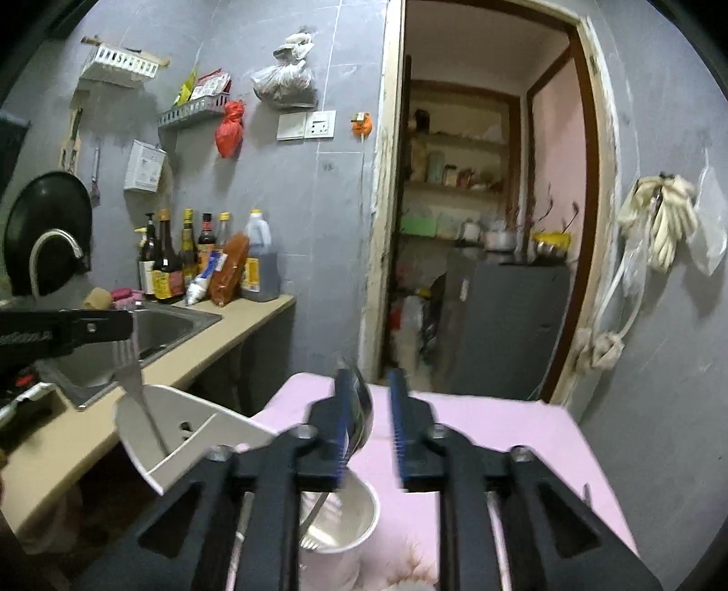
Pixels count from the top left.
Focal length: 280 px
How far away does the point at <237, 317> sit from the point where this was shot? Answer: 24.3 inches
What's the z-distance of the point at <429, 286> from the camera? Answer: 75.3 inches
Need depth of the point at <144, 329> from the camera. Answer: 23.7 inches
